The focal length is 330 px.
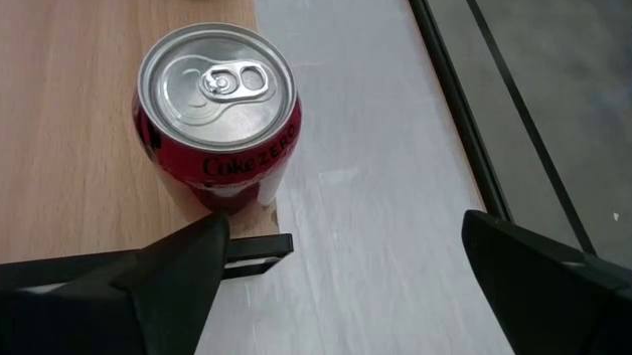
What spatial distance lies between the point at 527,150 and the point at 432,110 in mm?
1397

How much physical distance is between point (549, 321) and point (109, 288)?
0.301ft

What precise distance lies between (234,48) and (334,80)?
1.204ft

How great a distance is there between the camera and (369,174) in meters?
0.431

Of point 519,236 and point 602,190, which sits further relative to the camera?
point 602,190

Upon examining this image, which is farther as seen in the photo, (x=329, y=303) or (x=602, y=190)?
(x=602, y=190)

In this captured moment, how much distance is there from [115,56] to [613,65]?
2.804 metres

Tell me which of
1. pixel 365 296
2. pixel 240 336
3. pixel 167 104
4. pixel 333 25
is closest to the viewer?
pixel 167 104

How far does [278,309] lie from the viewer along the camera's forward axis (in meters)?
0.347

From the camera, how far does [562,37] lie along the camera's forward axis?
2.062 metres

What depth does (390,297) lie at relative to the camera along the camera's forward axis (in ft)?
1.242

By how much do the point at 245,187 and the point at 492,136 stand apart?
5.579 ft

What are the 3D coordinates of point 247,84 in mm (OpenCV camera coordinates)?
(-25, -33, 119)

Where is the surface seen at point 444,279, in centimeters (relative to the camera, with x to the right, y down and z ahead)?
(15.6, 12.4, 40.1)

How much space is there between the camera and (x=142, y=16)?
0.897 ft

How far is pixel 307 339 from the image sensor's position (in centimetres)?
34.3

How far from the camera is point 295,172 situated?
16.09 inches

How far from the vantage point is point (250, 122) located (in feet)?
0.380

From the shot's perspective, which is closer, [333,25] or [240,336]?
[240,336]

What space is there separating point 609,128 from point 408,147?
207.4 cm

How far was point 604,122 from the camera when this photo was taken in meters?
1.850

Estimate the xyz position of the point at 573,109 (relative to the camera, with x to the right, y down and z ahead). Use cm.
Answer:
(144.4, -38.4, 183.5)

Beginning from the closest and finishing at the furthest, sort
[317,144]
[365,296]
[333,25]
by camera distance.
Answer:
[365,296], [317,144], [333,25]
